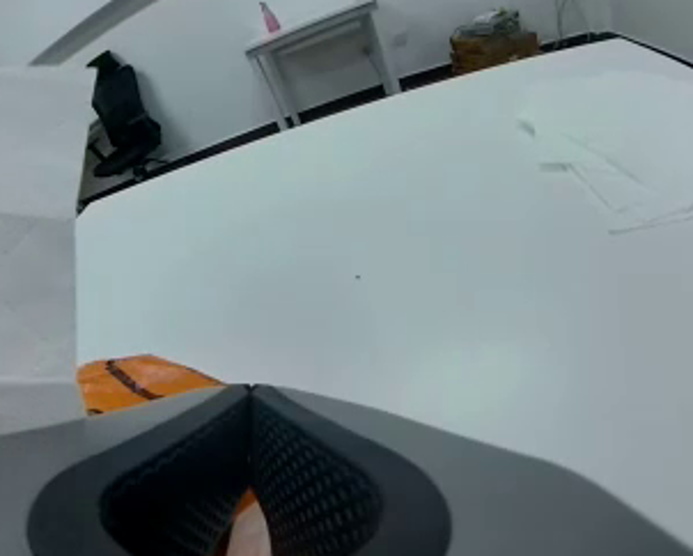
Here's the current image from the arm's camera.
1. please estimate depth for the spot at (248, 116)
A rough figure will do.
approx. 224 cm
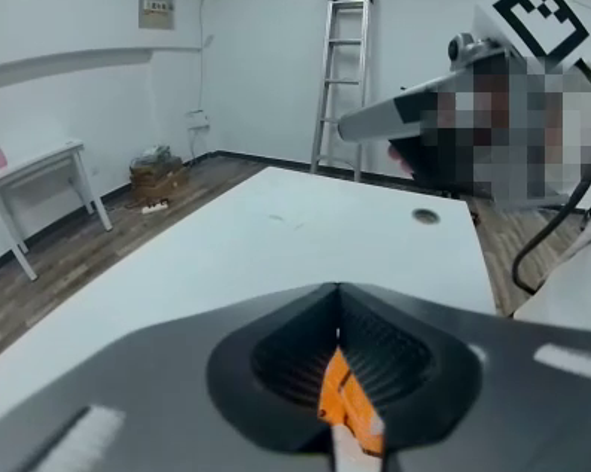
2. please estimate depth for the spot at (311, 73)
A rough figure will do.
approx. 167 cm
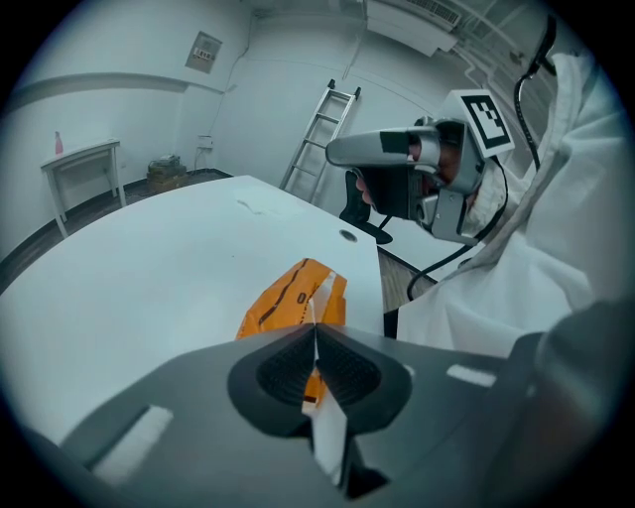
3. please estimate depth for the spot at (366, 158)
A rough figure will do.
approx. 12 cm
